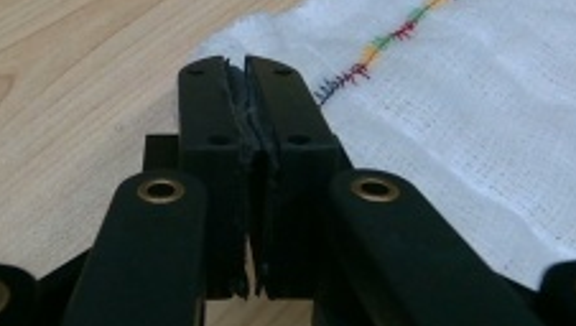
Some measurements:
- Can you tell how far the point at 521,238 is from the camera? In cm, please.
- 13.3 centimeters
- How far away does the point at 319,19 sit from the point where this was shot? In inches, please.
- 6.8 inches
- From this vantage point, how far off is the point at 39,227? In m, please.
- 0.128 meters
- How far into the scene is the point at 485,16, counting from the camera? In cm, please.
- 18.1 centimeters
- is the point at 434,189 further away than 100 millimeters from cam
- yes
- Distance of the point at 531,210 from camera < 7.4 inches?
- yes
